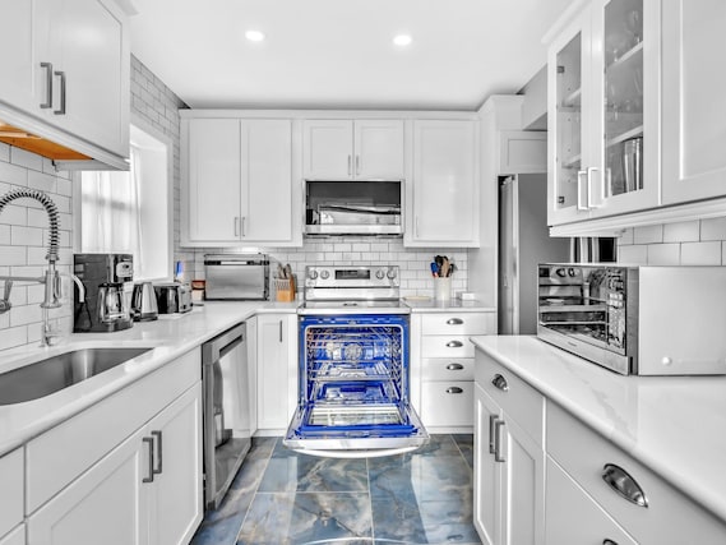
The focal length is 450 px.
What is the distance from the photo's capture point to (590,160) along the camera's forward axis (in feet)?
5.41

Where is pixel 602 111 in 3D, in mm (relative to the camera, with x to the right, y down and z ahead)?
(835, -560, 1585)

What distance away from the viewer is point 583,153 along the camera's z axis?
1.70 metres

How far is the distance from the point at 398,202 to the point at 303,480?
79.5 inches

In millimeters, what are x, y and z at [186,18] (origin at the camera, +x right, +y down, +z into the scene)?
(-881, -1270, 2248)

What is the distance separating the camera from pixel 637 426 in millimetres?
927

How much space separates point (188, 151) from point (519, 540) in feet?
10.5

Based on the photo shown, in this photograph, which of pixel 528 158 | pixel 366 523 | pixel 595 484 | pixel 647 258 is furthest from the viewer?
pixel 528 158

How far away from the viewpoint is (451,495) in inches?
93.9

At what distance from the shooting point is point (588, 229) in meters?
1.72

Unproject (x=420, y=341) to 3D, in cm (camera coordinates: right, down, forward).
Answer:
(41, 49, 321)

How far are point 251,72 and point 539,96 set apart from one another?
1.85 m

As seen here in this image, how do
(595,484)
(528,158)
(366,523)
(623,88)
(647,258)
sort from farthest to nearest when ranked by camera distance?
(528,158) > (366,523) > (647,258) > (623,88) > (595,484)

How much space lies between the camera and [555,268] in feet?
5.78

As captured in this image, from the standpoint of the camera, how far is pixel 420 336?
10.5 ft

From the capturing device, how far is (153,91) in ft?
9.52

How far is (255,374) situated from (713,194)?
274 cm

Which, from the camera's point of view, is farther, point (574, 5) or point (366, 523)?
point (366, 523)

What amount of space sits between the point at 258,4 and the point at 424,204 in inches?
71.7

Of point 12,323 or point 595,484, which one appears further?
point 12,323

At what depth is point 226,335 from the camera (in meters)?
2.37

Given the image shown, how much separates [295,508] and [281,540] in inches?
10.1

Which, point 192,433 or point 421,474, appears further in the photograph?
point 421,474
